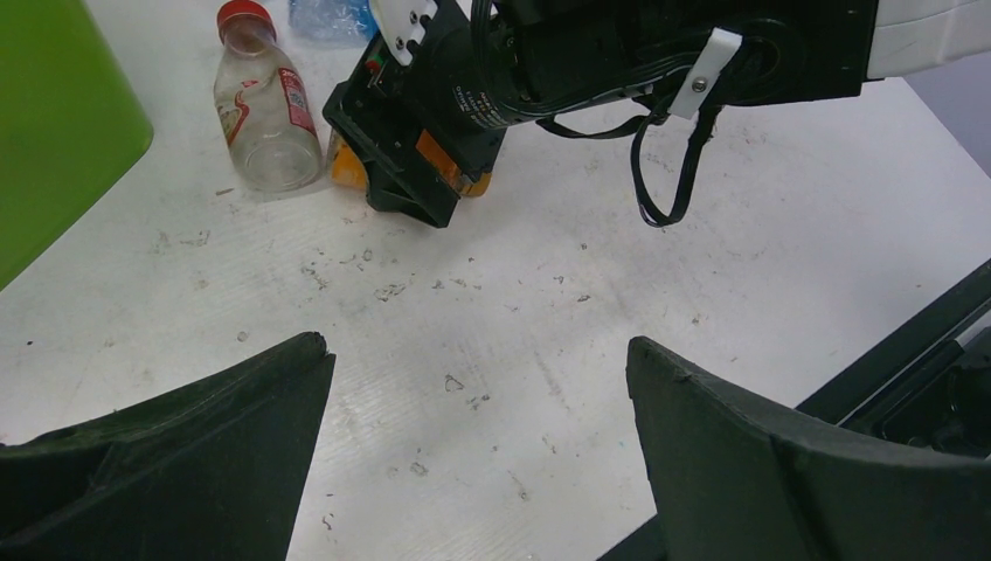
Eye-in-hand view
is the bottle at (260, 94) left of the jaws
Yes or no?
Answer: yes
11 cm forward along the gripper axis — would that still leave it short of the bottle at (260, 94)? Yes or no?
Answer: yes
